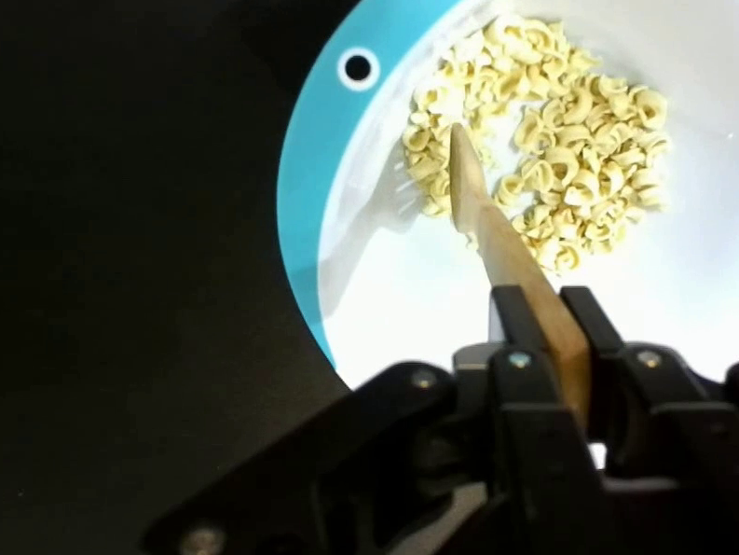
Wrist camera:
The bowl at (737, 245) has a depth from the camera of 15.5 in.
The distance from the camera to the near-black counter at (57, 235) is 16.7 in.
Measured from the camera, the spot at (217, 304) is 18.4 in away.
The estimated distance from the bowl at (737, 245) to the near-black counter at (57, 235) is 16.0 in.
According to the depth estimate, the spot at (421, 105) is 15.5 in from the camera.
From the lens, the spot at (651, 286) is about 17.0 in away.
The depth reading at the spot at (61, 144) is 15.6 in.
